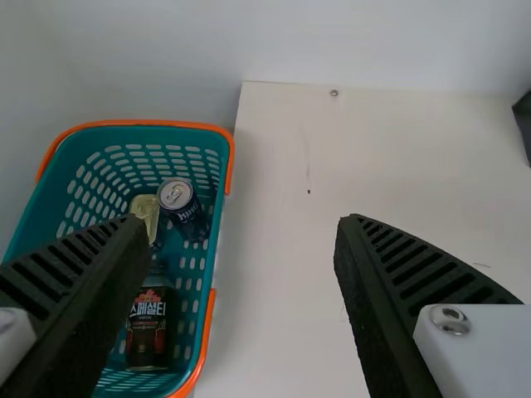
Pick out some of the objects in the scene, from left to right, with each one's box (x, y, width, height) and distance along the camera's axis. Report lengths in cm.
black object: [0, 216, 150, 182], 7.9 cm
teal plastic basket: [4, 120, 230, 278], 53.5 cm
black object: [126, 260, 49, 111], 47.7 cm
black object: [158, 177, 51, 65], 48.1 cm
black object: [334, 214, 188, 184], 8.6 cm
black object: [513, 91, 18, 75], 53.5 cm

